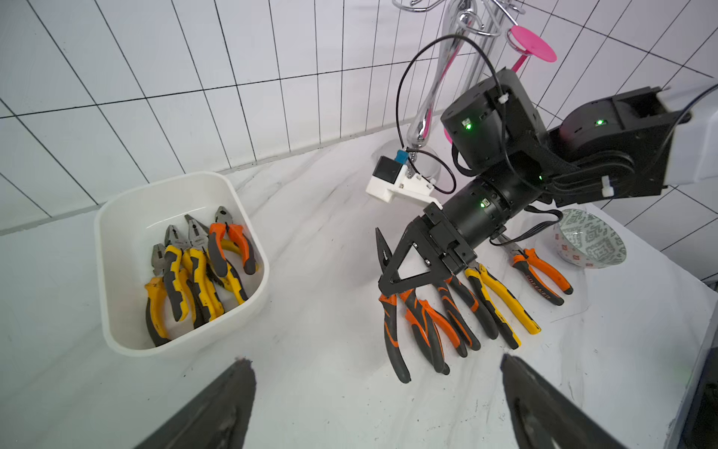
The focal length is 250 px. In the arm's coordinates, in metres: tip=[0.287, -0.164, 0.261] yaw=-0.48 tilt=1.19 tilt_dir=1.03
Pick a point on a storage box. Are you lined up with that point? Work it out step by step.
Storage box: pixel (116, 249)
Where the gripper would land, going straight down: (338, 429)
Gap right in the image ≈ -0.313 m
Gap up in the image ≈ 0.175 m
Image right, in the arm's axes = (cos(yaw), sin(yaw)) = (cos(-0.48), sin(-0.48)) = (0.887, -0.462)
Image up, in the arm's axes = (-sin(yaw), cos(yaw)) = (0.462, 0.887)
Move = gap right × image right + gap up × image up = -0.313 × (0.887, -0.462) + 0.175 × (0.462, 0.887) = (-0.197, 0.300) m
Goal = tip + move = (0.287, -0.164) + (-0.197, 0.300) = (0.090, 0.136) m
Distance to move = √((-0.197)² + 0.300²) = 0.359 m
Lined up (within 0.02 m)? 0.359 ≥ 0.02, so no
